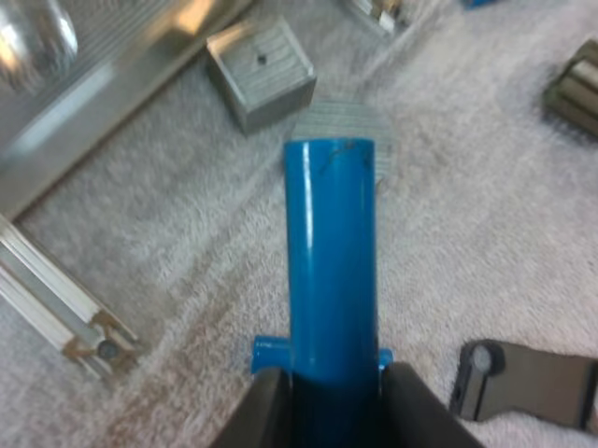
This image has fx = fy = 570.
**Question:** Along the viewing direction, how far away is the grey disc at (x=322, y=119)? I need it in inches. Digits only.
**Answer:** 10.7

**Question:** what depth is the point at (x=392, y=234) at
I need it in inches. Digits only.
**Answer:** 11.4

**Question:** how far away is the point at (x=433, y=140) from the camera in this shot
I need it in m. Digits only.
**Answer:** 0.304

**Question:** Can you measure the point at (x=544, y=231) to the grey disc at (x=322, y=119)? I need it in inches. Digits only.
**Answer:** 5.1

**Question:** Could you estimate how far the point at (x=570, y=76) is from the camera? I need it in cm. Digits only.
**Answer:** 28.2

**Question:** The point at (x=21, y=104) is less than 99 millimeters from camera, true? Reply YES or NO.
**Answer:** NO

